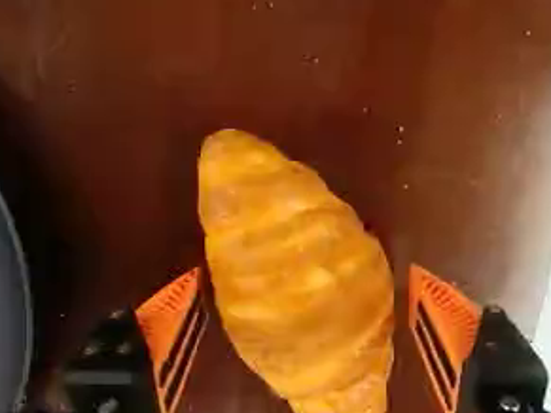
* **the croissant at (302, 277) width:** 65 millimeters
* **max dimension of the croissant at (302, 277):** 105 millimeters
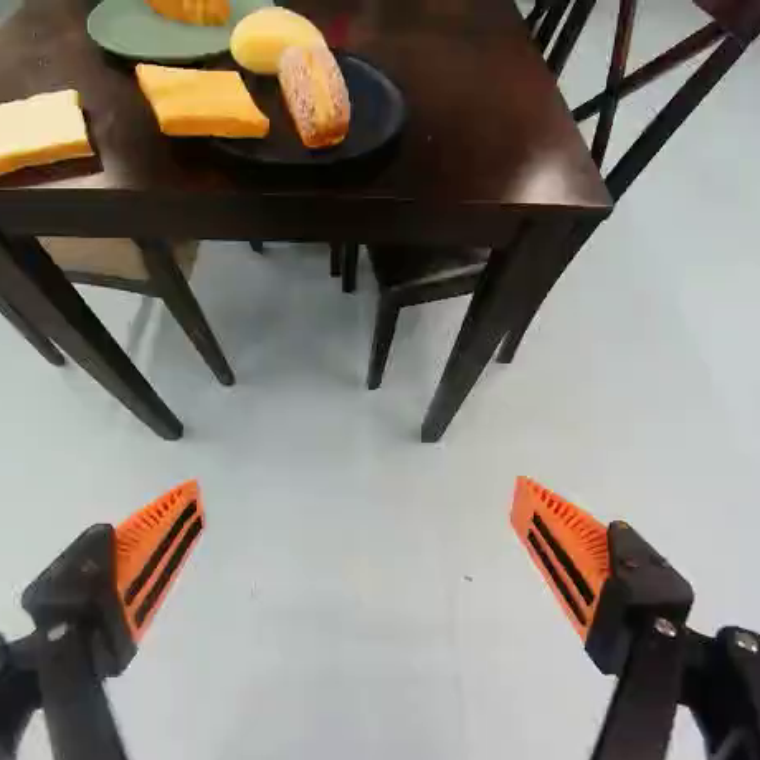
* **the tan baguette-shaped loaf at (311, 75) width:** 63 millimeters
